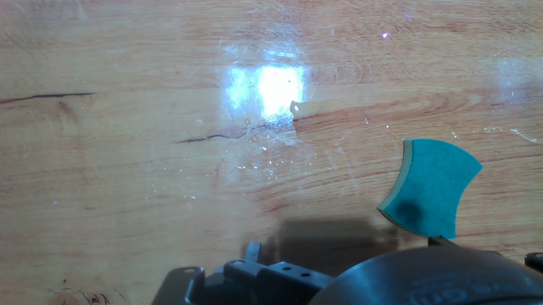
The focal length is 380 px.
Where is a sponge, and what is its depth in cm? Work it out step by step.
Location: (439, 169)
Opposite edges: (413, 231), (447, 143)
Span in pixels = sqrt((447 - 413)^2 + (231 - 143)^2) = 94 px
Real span ≈ 9.7 cm
Depth = focal length * real span / span in pixels = 380 * 9.7 / 94 = 39.2 cm
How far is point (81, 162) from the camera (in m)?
0.429
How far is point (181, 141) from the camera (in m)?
0.427
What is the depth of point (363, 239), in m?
0.428
